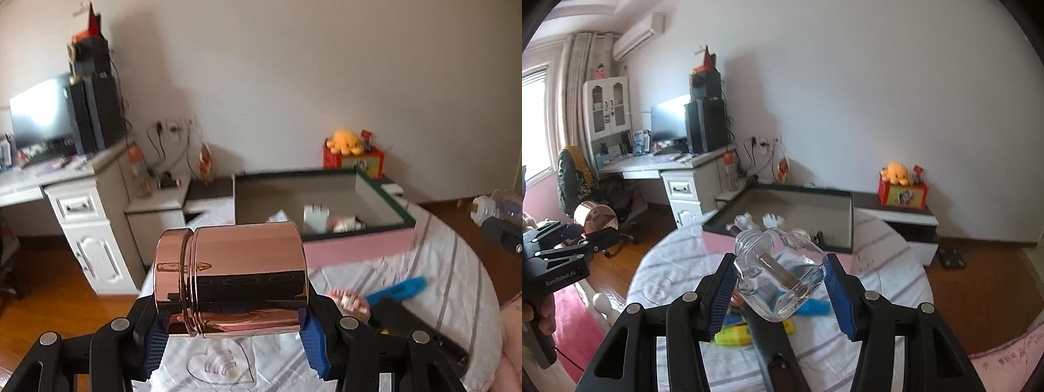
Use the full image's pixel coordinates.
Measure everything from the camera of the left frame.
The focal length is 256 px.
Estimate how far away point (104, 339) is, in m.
0.065
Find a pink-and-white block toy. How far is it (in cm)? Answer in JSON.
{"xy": [352, 301], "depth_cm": 22.8}
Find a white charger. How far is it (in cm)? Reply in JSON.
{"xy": [315, 218], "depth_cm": 37.4}
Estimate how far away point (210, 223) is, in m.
0.477
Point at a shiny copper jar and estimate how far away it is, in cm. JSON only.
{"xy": [232, 280], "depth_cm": 8.3}
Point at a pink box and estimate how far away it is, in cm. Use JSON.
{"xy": [358, 243], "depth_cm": 32.5}
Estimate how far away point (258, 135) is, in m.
1.395
